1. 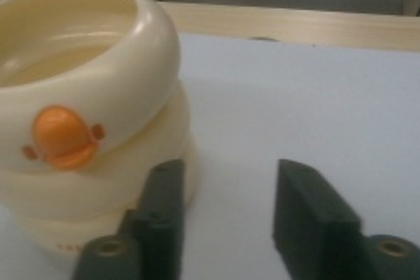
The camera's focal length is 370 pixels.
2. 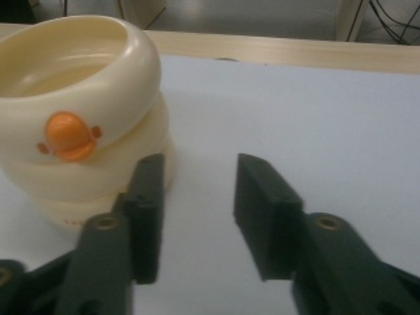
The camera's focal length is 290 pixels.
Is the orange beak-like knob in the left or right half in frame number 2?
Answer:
left
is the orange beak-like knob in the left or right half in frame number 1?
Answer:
left
